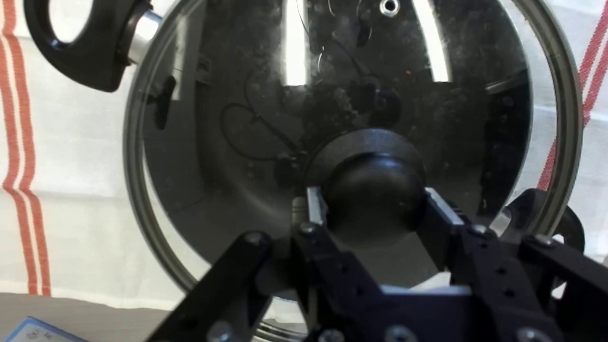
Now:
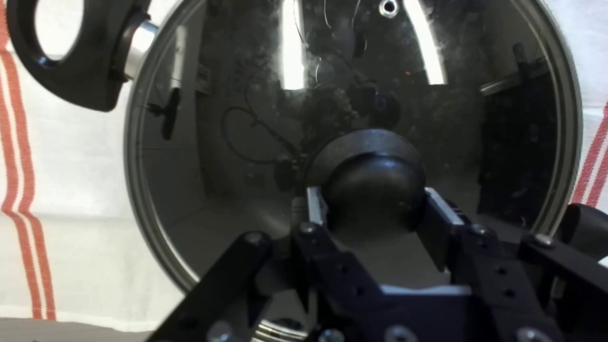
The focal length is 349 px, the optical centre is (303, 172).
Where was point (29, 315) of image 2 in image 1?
[25, 291]
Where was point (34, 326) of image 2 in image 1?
[29, 301]
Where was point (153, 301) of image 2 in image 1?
[145, 279]
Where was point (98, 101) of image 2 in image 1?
[104, 82]
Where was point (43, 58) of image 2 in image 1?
[55, 40]
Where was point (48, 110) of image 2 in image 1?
[51, 93]
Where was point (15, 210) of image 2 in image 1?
[16, 187]
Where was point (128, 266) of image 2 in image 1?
[122, 244]
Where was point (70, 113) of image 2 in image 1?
[72, 96]
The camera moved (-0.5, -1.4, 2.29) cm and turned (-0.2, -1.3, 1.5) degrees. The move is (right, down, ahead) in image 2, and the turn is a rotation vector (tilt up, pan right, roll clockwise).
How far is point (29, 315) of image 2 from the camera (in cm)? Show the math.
Match in image 1: (25, 291)
Lens distortion: small
With the camera's turn undone = (25, 291) rotated by (0.2, 1.3, -1.5) degrees = (41, 295)
Shift in y = 295 - 315 = -20 px
Pixels from centre = 295 - 172 = 123 px
Depth = (focal length * move down - pixels from centre * move ahead) / shift = (349 * (-1.4) - 123 * 2.29) / (-20) = (-488.6 - 281.67) / (-20) = -770.27 / (-20) = 38.5 cm
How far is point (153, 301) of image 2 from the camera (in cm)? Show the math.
Match in image 1: (145, 279)
Lens distortion: small
With the camera's turn undone = (145, 279) rotated by (0.2, 1.3, -1.5) degrees = (157, 281)
Shift in y = 281 - 301 = -20 px
Pixels from centre = 281 - 172 = 109 px
Depth = (focal length * move down - pixels from centre * move ahead) / shift = (349 * (-1.4) - 109 * 2.29) / (-20) = (-488.6 - 249.61) / (-20) = -738.21 / (-20) = 36.9 cm
